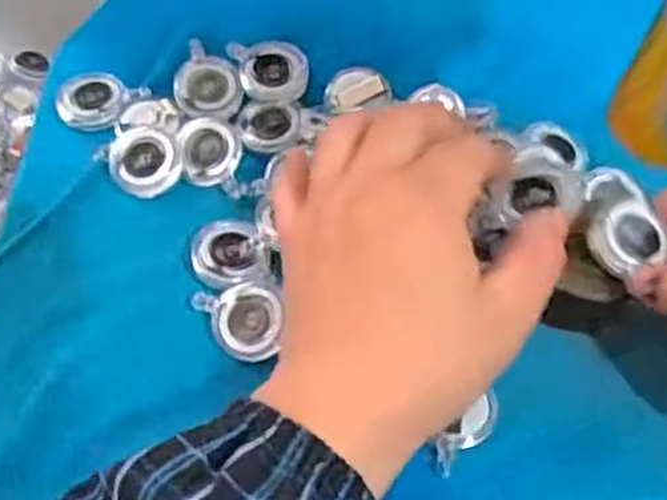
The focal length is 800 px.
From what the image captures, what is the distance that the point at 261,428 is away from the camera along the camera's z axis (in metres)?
0.227

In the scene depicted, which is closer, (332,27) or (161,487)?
(161,487)

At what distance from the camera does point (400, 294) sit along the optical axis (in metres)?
0.241

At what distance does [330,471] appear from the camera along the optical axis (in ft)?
0.719

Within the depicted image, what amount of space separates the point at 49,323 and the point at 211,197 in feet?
0.278

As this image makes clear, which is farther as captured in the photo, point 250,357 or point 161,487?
point 250,357

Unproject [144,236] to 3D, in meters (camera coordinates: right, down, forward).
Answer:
(-0.080, -0.006, 0.336)

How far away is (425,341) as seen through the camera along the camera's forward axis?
0.240 metres

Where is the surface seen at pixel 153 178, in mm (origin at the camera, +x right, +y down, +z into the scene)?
(-77, -31, 343)

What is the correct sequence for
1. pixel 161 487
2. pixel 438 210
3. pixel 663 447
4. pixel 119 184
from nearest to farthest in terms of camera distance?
pixel 161 487 < pixel 438 210 < pixel 663 447 < pixel 119 184

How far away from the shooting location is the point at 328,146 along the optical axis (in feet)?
0.935

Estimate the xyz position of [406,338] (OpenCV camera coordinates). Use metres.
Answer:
(0.022, 0.027, 0.239)

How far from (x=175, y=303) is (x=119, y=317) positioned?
0.022m

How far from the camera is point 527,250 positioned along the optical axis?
25.4 centimetres

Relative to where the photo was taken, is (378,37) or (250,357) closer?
(250,357)

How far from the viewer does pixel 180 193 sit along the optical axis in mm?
348

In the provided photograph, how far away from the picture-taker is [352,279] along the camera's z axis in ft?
0.821

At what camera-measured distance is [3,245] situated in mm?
343

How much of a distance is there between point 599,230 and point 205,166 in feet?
0.552

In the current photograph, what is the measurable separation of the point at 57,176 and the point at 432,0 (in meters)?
0.191

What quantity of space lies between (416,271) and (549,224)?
55 mm

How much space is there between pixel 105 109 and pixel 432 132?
0.558 ft

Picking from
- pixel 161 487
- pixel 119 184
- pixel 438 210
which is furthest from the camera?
pixel 119 184
